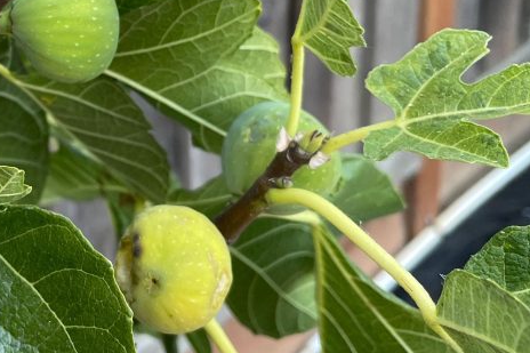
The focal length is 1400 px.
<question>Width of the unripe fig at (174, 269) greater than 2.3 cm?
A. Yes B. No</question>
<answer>A. Yes</answer>
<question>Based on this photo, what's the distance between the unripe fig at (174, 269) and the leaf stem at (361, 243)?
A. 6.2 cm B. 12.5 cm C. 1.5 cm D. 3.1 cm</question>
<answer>A. 6.2 cm</answer>
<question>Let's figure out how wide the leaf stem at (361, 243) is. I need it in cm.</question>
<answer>0.5 cm</answer>
